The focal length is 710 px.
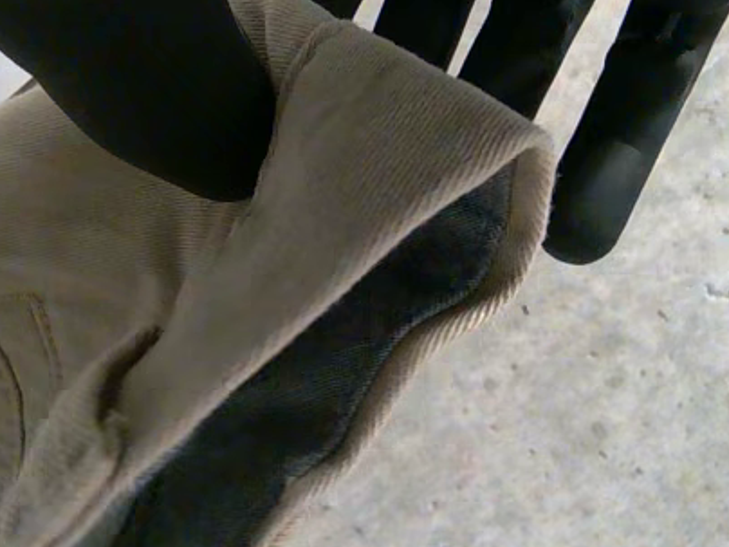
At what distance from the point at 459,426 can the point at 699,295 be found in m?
0.252

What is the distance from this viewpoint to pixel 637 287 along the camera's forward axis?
668 millimetres

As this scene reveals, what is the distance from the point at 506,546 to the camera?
25.52 inches

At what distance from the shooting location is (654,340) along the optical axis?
0.654m

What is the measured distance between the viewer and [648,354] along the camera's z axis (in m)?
0.652

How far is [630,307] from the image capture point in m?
0.666

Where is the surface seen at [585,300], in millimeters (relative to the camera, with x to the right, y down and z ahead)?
(210, 25, 679)

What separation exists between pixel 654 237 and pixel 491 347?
0.186 meters

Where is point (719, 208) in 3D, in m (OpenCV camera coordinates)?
(0.333, -0.061, 0.664)

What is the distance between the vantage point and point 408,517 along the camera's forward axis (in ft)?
2.220

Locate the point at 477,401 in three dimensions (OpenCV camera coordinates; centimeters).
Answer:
(10.7, 12.1, 68.5)

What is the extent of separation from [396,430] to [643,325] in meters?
0.252

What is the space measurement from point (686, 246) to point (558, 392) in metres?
0.182

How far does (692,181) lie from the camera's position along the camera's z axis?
676 mm

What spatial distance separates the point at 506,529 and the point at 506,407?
10.8 centimetres

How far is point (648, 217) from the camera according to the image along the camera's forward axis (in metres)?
0.680

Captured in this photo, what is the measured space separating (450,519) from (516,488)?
68mm

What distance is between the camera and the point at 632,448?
0.638 metres
